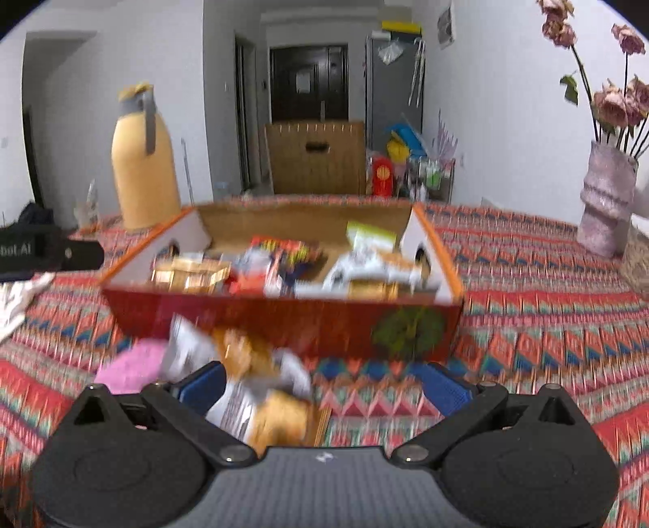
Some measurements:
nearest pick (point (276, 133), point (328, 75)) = point (276, 133)
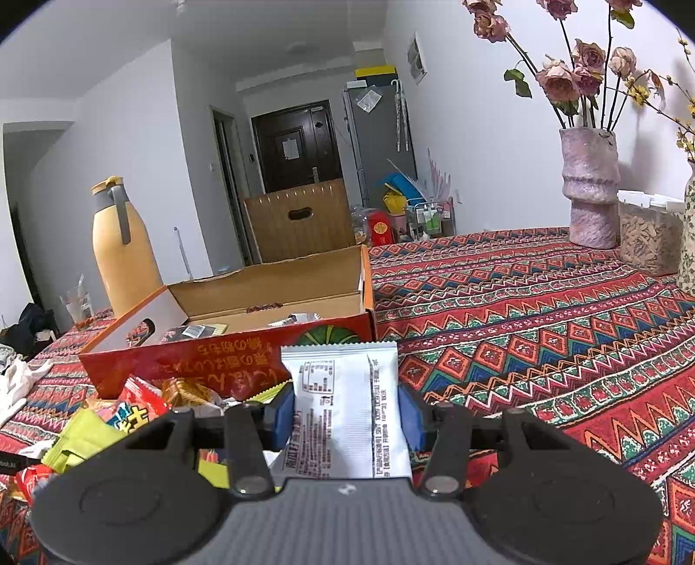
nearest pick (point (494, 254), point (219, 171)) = point (494, 254)
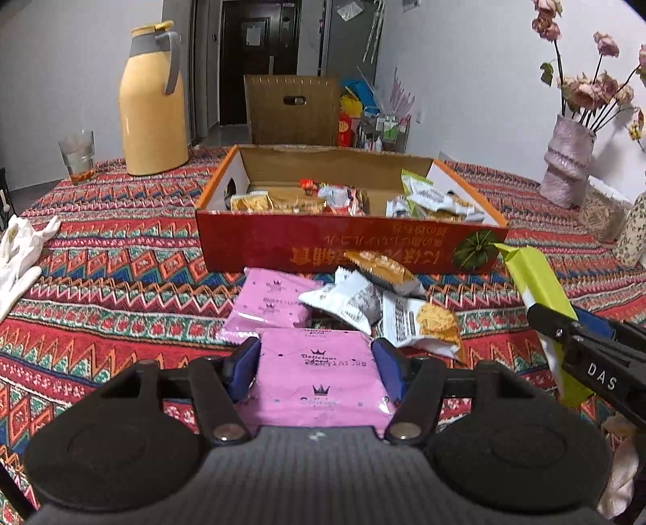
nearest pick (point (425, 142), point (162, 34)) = point (162, 34)
